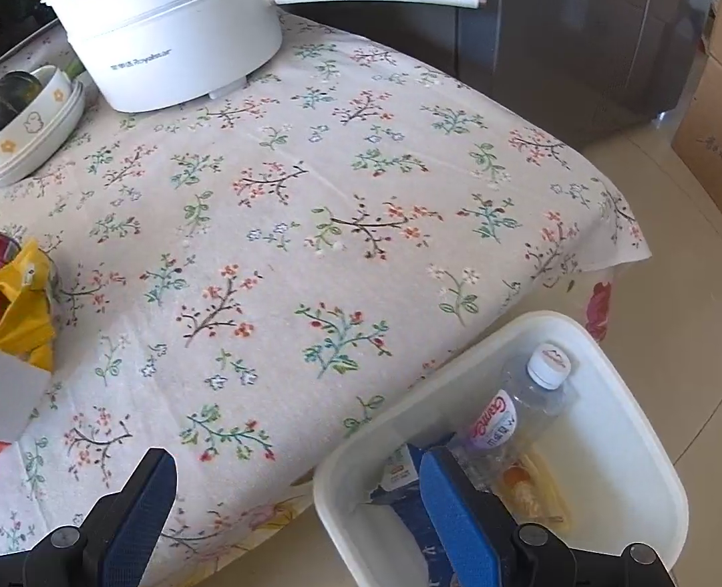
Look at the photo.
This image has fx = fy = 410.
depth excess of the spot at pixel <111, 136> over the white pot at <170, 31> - 7.7 centimeters
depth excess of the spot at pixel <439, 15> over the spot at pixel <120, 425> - 25.3 centimeters
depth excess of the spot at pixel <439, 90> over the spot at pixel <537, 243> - 9.8 centimeters
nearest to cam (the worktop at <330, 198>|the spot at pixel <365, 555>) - The spot at pixel <365, 555>
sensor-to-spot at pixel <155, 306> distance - 24.1 centimeters
